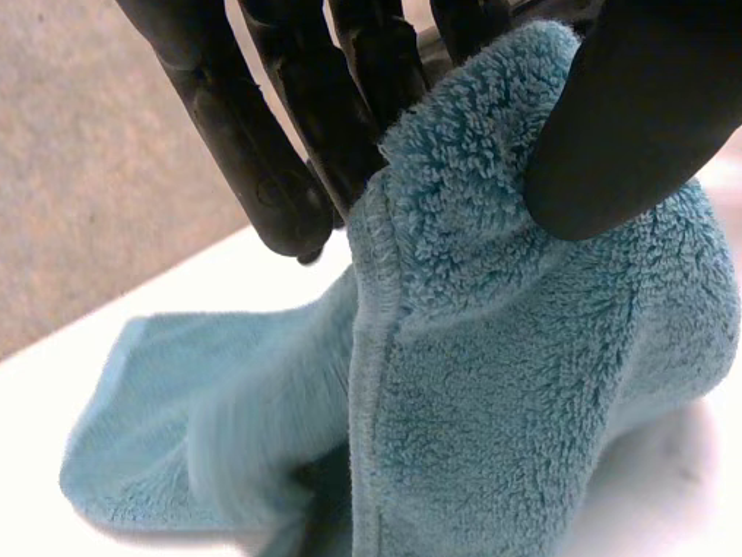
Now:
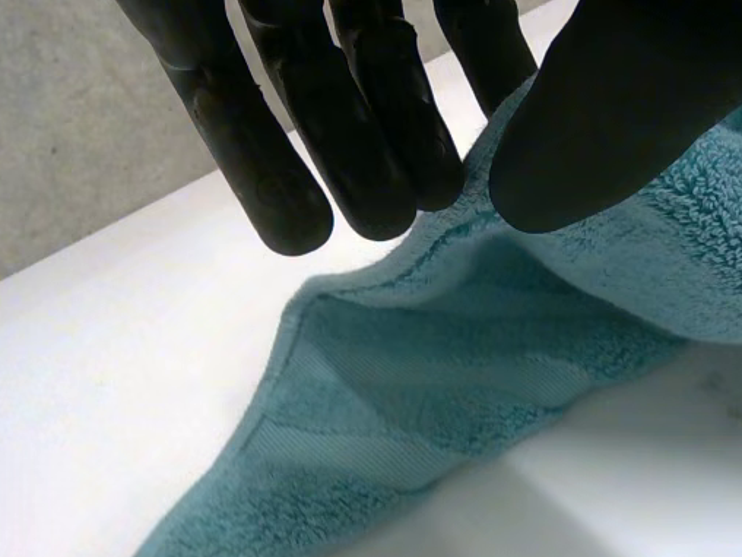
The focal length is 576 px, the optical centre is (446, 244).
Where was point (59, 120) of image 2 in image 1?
[97, 192]
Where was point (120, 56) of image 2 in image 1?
[153, 132]
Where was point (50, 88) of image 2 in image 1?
[90, 164]
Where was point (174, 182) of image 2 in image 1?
[199, 244]
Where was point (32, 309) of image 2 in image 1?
[74, 368]
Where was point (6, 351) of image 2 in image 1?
[54, 410]
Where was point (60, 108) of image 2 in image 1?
[99, 182]
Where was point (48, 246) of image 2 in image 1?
[85, 306]
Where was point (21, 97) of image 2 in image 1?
[65, 173]
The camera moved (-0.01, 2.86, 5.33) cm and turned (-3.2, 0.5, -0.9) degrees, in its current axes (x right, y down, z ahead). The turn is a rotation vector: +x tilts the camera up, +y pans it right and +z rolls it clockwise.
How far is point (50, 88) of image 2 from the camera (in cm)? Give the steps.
Same point in image 1: (90, 164)
Lens distortion: small
Without the rotation = (90, 164) rotated by (3.2, -0.5, 0.9) degrees = (81, 125)
Disparity in y = 125 − 88 = 37 px
Pixels from centre = 125 − 244 = -119 px
Depth = (focal length × move down − pixels from centre × move ahead) ÷ disparity = (576 × 2.86 − (-119) × 5.33) ÷ 37 = (1647.36 − (-634.27)) ÷ 37 = 2281.63 ÷ 37 = 61.7 cm
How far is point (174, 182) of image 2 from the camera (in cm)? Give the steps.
Same point in image 1: (199, 244)
Lens distortion: small
Without the rotation = (199, 244) rotated by (3.2, -0.5, 0.9) degrees = (193, 208)
Disparity in y = 208 − 182 = 26 px
Pixels from centre = 208 − 244 = -36 px
Depth = (focal length × move down − pixels from centre × move ahead) ÷ disparity = (576 × 2.86 − (-36) × 5.33) ÷ 26 = (1647.36 − (-191.88)) ÷ 26 = 1839.24 ÷ 26 = 70.7 cm
